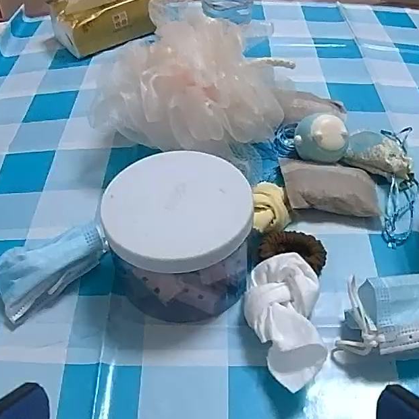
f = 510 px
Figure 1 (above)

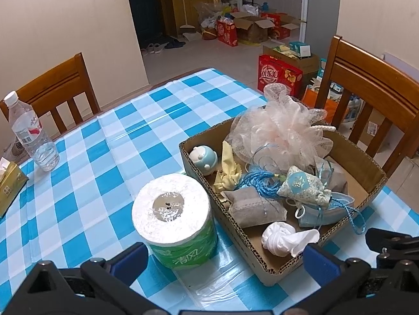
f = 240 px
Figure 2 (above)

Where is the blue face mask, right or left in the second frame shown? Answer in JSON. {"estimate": "right"}
